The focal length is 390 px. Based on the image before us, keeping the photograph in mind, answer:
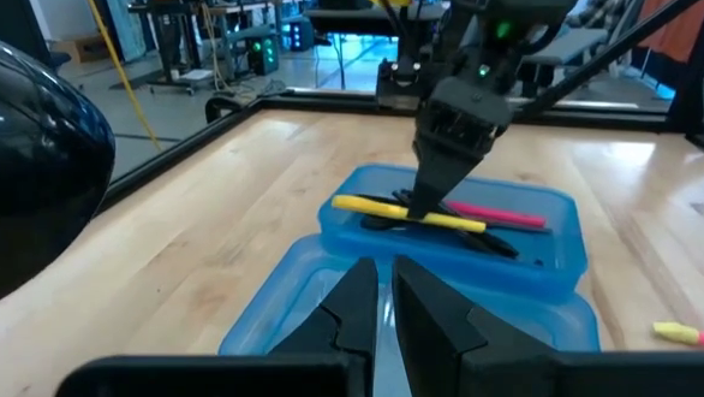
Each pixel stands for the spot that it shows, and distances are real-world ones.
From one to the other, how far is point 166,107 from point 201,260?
151.99 inches

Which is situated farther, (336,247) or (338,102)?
(338,102)

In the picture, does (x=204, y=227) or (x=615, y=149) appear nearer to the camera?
(x=204, y=227)

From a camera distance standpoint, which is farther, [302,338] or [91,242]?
[91,242]

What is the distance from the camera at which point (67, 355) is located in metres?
0.259

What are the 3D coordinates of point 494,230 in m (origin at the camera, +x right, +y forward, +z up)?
(0.141, 0.390, -0.032)

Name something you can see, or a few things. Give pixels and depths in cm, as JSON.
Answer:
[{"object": "yellow pen", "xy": [375, 206], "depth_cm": 35.5}, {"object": "pink pen", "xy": [502, 214], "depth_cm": 39.1}]

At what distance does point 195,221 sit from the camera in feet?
1.344

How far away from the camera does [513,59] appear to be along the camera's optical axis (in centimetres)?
32.5

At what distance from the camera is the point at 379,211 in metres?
0.356

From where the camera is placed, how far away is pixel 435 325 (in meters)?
0.069

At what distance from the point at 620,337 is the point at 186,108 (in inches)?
155.20

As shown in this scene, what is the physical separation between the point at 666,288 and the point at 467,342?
1.150 ft

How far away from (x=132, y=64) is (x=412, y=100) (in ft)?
17.123

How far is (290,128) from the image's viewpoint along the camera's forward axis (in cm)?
67.6

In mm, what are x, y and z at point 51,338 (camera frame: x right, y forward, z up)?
(-216, 271, -101)

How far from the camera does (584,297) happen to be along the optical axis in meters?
0.307

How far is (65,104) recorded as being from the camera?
0.173 m
